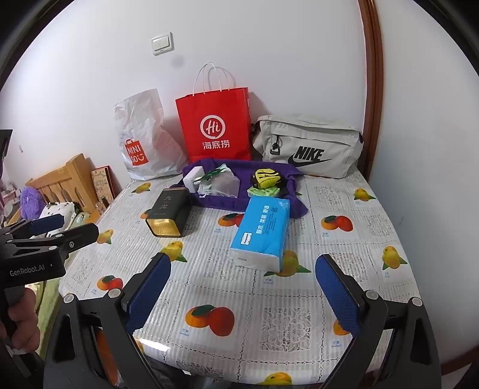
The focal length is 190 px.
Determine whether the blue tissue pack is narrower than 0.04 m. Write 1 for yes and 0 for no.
0
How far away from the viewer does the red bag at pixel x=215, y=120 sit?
Somewhere near 0.554 m.
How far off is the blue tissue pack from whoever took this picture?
Somewhere near 0.313 m.
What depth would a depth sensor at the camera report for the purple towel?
I'd say 0.617 m.
